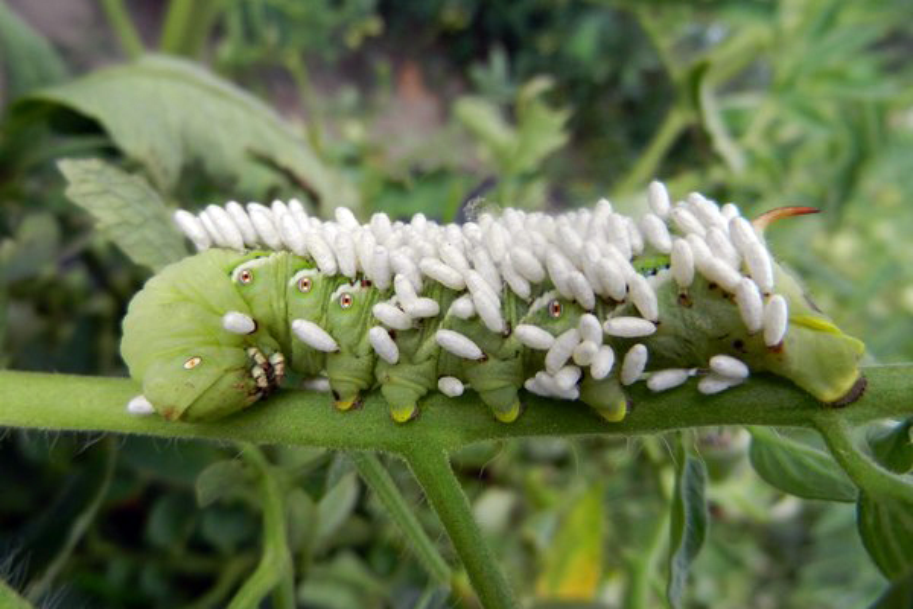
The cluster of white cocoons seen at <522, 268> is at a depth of 121 mm.
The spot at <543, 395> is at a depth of 121 mm.
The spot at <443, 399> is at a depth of 125 mm.
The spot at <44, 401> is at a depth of 124 mm.
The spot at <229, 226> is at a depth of 133 mm.
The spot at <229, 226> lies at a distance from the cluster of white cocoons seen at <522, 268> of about 34 mm.
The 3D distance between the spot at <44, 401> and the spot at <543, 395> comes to 50 mm.
